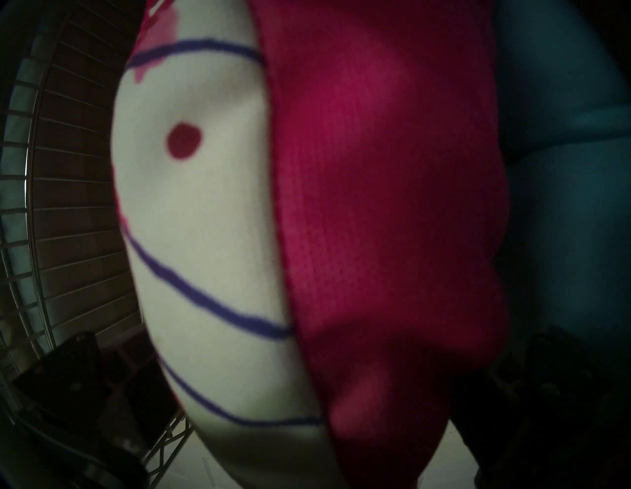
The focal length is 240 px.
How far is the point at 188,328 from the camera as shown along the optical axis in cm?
4.1

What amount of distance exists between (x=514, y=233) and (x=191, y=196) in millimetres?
122

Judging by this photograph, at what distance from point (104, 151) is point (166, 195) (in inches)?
8.18

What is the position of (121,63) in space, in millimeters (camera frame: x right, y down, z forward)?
(-170, -158, 163)

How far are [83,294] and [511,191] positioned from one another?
0.280 m

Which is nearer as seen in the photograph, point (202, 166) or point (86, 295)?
point (202, 166)

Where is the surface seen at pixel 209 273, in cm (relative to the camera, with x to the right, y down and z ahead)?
(-1.6, 0.5, 3.6)

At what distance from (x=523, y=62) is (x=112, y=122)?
28.0 cm

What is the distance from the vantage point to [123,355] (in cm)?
6.0

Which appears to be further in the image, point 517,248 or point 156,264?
point 517,248

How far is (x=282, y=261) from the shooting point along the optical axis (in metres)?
0.035

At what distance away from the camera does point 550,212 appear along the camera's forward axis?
0.077m

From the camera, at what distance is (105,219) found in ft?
0.567

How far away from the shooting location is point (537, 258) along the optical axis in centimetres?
8.0

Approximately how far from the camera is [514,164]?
0.105 metres

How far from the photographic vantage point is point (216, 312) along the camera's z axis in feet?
0.123

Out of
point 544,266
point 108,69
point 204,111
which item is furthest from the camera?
point 108,69

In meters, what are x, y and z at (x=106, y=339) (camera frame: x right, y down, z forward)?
(-0.174, 0.081, 0.170)

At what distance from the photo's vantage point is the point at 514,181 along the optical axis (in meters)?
0.100

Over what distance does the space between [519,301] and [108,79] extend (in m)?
0.309

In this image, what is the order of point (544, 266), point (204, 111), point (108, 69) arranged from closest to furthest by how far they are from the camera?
point (204, 111)
point (544, 266)
point (108, 69)

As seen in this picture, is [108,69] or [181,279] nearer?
[181,279]

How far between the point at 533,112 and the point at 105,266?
0.295m
